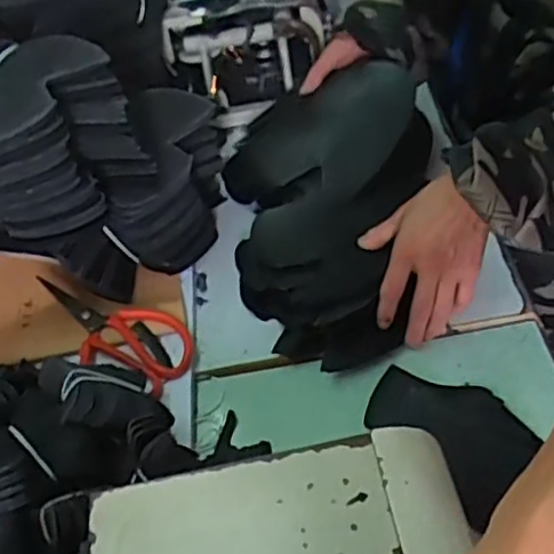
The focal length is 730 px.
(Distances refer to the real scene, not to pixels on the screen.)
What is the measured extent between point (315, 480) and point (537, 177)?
1.064 feet

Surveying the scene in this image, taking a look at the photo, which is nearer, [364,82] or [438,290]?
[438,290]

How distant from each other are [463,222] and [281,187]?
22.0 centimetres

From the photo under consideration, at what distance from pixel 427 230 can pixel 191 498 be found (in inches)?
12.53

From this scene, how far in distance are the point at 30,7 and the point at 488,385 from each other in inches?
23.53

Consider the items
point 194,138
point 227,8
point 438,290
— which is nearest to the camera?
point 438,290

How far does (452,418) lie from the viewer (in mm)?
583

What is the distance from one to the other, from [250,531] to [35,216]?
0.368m

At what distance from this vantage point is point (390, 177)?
2.453ft

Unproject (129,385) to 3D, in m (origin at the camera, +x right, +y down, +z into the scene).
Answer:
(-0.119, 0.088, 0.592)

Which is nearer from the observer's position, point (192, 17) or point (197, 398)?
point (197, 398)

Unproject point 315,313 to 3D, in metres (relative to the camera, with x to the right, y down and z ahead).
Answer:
(0.036, 0.034, 0.670)

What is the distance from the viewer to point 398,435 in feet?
1.460

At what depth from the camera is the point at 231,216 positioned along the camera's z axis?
837 millimetres

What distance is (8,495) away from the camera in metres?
0.454

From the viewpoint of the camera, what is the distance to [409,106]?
31.90 inches

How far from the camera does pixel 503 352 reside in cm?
63.8

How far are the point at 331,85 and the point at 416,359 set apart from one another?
328 millimetres

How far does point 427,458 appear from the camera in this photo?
0.439m

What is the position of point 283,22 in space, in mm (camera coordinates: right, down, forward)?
(9, -297, 875)

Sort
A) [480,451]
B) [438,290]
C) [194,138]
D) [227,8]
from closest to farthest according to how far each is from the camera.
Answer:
1. [480,451]
2. [438,290]
3. [194,138]
4. [227,8]

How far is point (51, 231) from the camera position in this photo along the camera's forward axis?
67.1 cm

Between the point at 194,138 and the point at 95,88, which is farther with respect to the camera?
the point at 194,138
